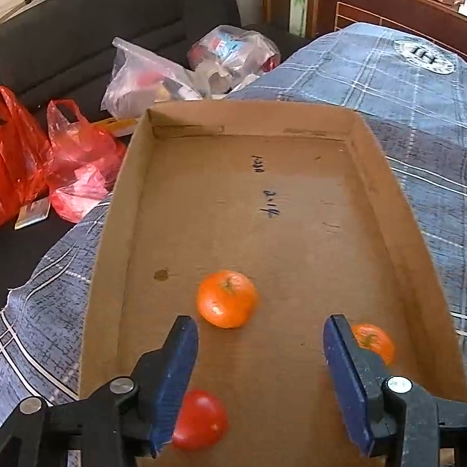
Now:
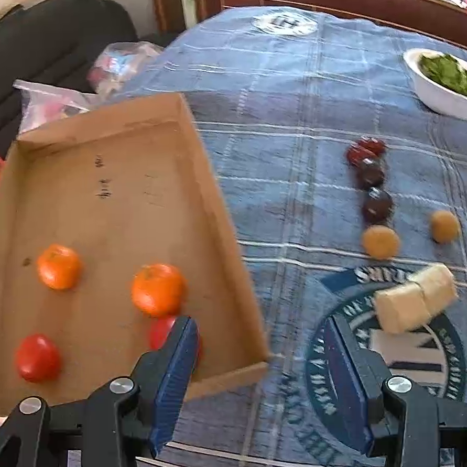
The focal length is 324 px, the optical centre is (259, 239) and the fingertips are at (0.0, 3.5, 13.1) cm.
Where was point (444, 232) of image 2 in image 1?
out of view
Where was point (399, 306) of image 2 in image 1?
out of view
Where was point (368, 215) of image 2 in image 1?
out of view
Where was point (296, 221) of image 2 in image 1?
out of view
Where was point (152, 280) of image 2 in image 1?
[371, 347]
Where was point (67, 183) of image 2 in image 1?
[212, 181]
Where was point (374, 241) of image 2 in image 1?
out of view
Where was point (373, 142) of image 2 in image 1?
out of view
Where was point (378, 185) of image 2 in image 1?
out of view
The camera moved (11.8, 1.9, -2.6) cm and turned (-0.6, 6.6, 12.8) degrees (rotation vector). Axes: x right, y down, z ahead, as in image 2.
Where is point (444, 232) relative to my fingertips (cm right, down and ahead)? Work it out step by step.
Match in image 1: out of view, so can't triangulate
Estimated depth ≈ 23.4 cm
Right of the camera ≈ 15.1 cm
Down from the camera ≈ -0.6 cm
From the fingertips = (right, down, depth) - fingertips = (15.1, -0.6, 23.4) - (0.0, 3.5, 13.1) = (15.1, -4.1, 10.3) cm
Between the fingers? no
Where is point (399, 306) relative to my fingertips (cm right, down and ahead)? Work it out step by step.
Match in image 1: out of view, so can't triangulate
Estimated depth ≈ 18.8 cm
Right of the camera ≈ 8.8 cm
Down from the camera ≈ 4.2 cm
From the fingertips = (right, down, depth) - fingertips = (8.8, 4.2, 18.8) - (0.0, 3.5, 13.1) = (8.8, 0.7, 5.7) cm
Between the fingers? no
